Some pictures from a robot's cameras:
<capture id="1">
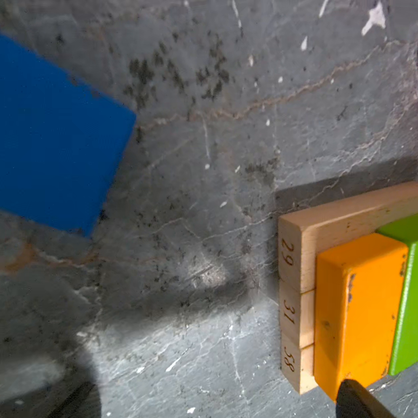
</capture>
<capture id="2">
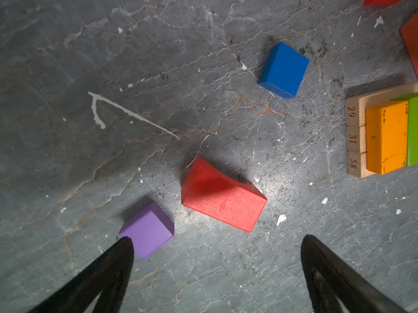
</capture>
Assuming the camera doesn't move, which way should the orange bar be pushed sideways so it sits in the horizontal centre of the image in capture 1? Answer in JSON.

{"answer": "left"}

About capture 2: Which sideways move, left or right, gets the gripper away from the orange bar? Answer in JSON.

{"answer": "left"}

